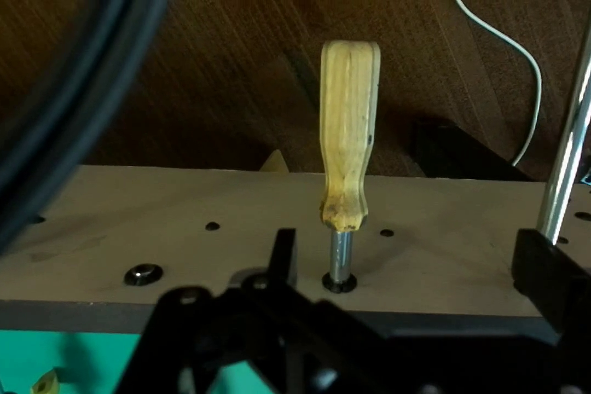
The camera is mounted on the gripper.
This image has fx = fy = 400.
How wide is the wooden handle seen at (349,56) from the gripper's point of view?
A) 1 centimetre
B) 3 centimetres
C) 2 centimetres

B) 3 centimetres

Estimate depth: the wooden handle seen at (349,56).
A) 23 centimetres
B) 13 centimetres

A) 23 centimetres

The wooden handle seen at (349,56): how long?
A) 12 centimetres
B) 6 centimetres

A) 12 centimetres

